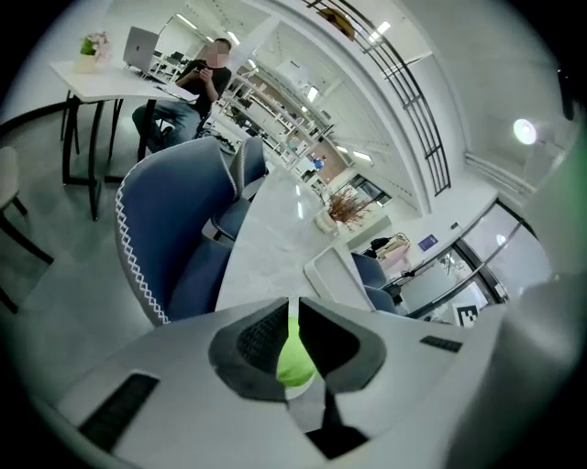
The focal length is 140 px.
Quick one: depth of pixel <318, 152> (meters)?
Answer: About 5.348 meters.
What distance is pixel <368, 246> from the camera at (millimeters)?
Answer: About 3866 millimeters.
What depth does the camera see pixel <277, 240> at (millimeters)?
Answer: About 361 millimeters.
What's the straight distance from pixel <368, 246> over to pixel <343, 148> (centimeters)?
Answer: About 394.9 centimeters.
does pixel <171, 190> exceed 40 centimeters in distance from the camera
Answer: No.
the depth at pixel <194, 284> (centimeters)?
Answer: About 37.7 centimeters.
